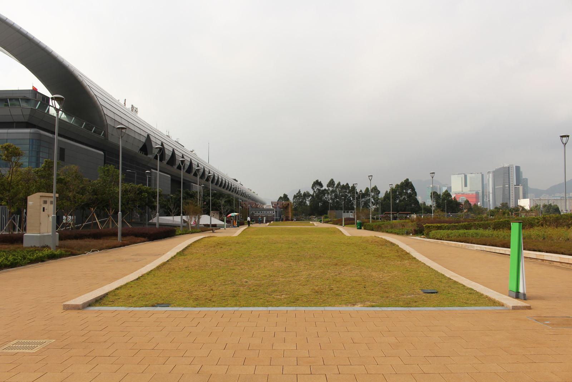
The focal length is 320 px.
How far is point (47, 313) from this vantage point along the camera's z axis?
20.2ft

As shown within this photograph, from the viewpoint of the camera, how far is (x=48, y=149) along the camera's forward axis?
98.1 ft

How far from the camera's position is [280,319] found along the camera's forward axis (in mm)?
5660

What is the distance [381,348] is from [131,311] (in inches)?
184

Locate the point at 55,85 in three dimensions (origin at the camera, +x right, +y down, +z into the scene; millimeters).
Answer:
(-24566, -11265, 34219)

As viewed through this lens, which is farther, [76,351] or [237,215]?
[237,215]

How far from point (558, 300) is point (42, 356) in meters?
9.38

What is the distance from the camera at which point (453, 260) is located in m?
12.4

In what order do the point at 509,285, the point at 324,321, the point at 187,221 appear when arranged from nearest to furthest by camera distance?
the point at 324,321 → the point at 509,285 → the point at 187,221

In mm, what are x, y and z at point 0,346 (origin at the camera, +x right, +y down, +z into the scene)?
(-4057, 2213, 4574)

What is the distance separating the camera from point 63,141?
3094cm

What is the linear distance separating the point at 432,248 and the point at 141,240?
1752 cm

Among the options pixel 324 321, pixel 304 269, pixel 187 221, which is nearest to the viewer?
pixel 324 321

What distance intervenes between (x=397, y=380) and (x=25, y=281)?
33.5 ft

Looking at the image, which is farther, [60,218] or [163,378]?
[60,218]

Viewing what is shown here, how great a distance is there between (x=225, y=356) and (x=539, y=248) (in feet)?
44.1

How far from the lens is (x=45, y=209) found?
16219 millimetres

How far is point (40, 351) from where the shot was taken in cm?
441

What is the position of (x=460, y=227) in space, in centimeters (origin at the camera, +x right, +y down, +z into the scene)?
(1260, 261, 2323)

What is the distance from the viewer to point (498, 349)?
173 inches

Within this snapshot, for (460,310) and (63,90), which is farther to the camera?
(63,90)

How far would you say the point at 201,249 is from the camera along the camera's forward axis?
45.3 ft

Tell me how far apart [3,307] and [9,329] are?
173 centimetres
